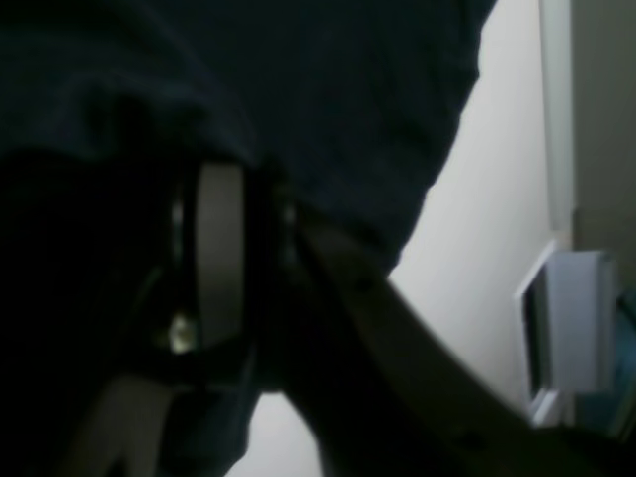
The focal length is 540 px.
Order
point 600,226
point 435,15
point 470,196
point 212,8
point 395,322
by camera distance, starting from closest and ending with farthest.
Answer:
1. point 395,322
2. point 212,8
3. point 435,15
4. point 470,196
5. point 600,226

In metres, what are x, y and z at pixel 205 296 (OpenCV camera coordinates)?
(-0.020, 0.010, 0.093)

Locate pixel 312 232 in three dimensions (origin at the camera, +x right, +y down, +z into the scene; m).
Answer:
(-0.001, -0.001, 0.090)

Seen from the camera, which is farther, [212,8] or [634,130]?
[634,130]

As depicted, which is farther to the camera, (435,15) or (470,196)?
(470,196)

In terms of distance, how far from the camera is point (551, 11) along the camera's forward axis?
17.67 inches

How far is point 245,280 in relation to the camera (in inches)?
3.79

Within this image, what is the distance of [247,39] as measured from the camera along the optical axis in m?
0.201

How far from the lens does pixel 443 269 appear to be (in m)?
0.393

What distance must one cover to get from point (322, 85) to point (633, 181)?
410 millimetres

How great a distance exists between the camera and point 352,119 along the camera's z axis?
255mm

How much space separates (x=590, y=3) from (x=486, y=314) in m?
0.263

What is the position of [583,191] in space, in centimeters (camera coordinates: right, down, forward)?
(25.3, -4.6, 57.0)

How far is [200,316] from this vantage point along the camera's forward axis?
0.306 feet

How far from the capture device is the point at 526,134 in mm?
465

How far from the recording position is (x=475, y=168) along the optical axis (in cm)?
40.1

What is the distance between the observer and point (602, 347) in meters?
0.638

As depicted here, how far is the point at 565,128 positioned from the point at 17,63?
1.641ft

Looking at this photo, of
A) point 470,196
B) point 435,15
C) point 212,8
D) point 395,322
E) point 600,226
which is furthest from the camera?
point 600,226

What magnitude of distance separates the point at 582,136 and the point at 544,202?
0.072 meters

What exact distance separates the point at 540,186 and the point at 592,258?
12.2 cm

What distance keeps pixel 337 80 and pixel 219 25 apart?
68 mm

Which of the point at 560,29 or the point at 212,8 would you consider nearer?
the point at 212,8
